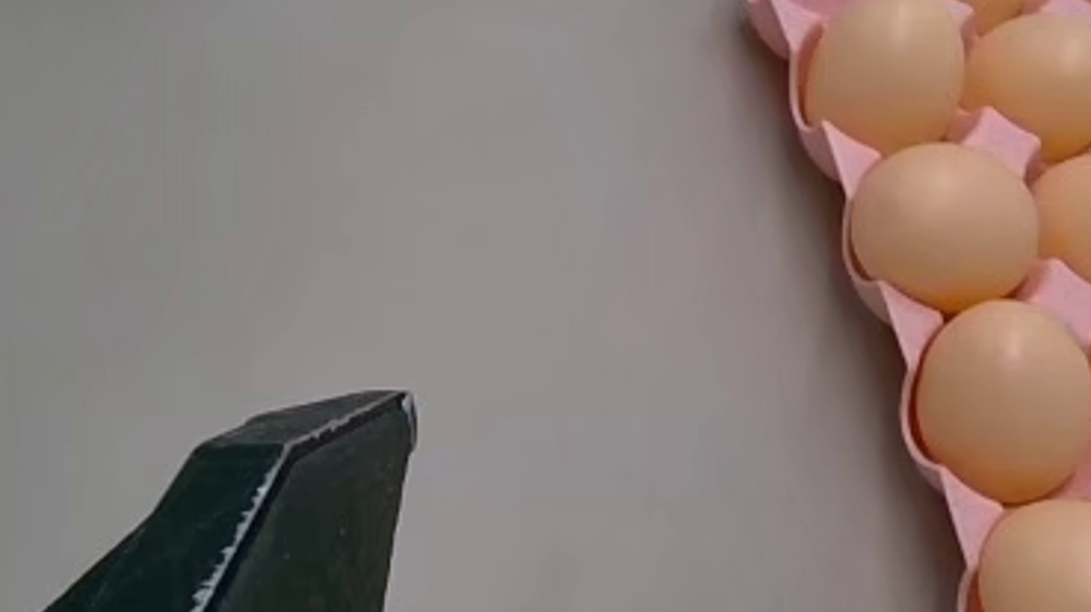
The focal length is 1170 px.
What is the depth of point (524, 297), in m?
0.28
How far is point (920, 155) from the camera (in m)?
0.27
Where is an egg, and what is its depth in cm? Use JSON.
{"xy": [1000, 397], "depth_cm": 24.4}
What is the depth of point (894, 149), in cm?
28.6
